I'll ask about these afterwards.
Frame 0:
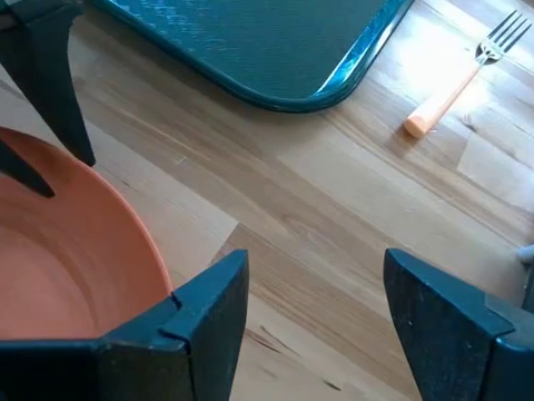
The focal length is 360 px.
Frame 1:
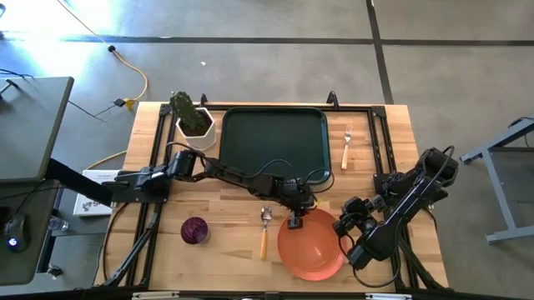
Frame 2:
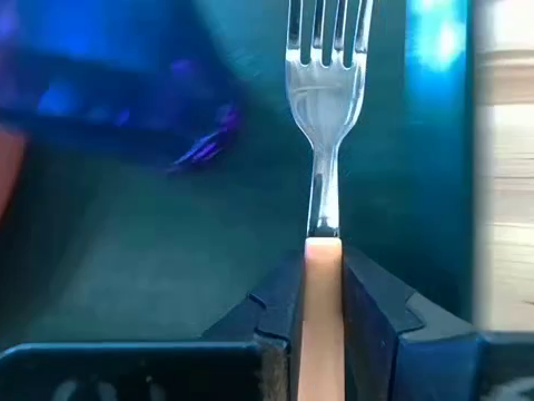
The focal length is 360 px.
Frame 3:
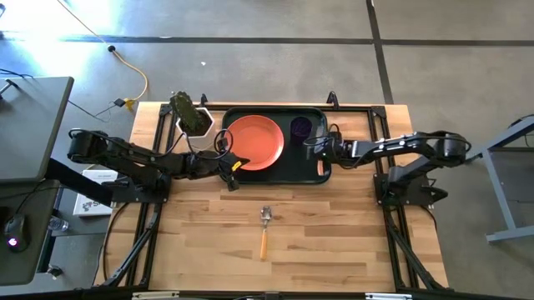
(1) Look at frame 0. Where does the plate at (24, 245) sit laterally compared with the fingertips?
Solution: 15 cm left, more or less.
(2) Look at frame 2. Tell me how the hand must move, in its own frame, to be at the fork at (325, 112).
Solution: Head 0 cm right, 4 cm up and 2 cm forward.
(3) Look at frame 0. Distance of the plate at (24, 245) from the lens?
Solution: The camera is 19 cm from the plate at (24, 245).
